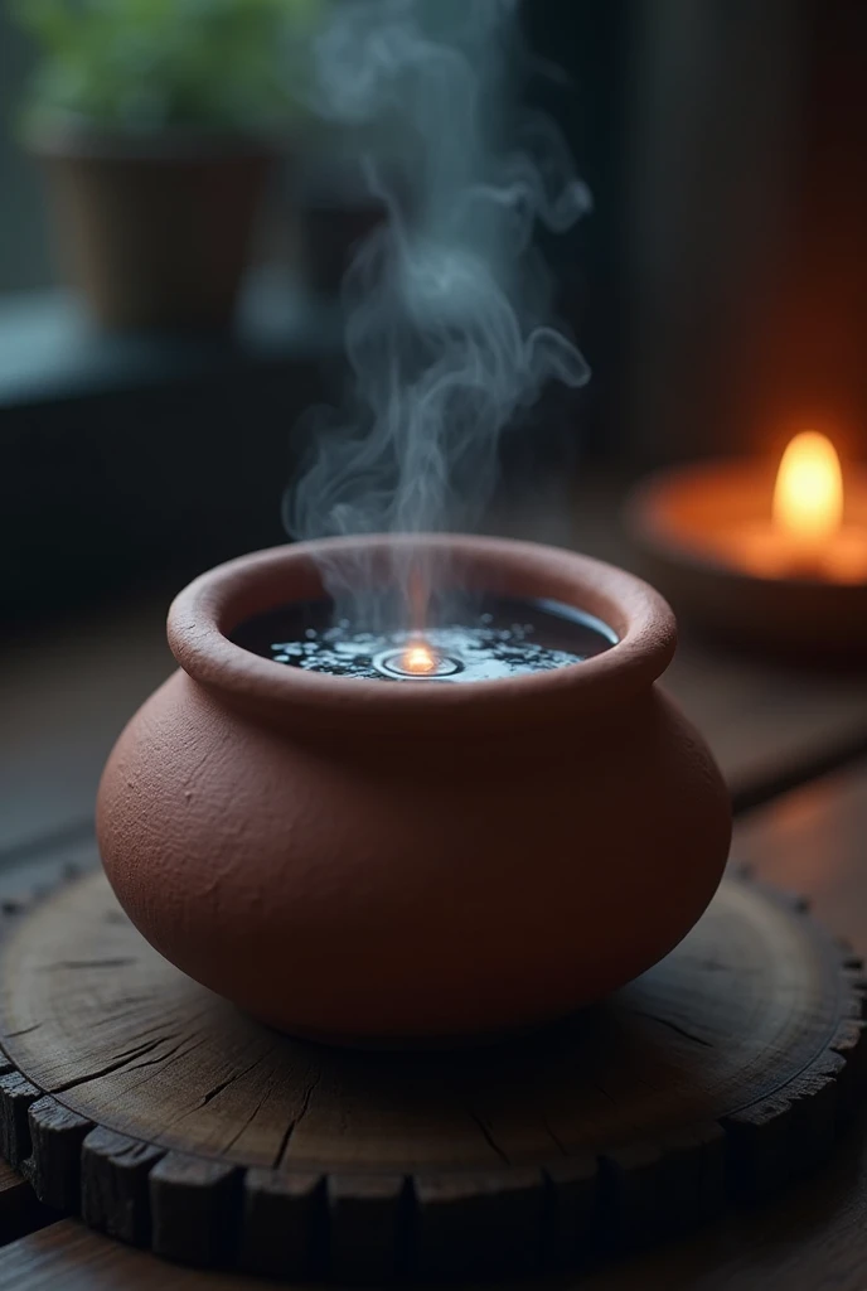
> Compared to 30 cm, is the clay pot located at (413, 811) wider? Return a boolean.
false
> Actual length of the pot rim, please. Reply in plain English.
The true length of the pot rim, not its pixel size, is 11 cm.
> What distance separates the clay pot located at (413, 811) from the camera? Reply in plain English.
The z-distance from the camera to the clay pot located at (413, 811) is 46 cm.
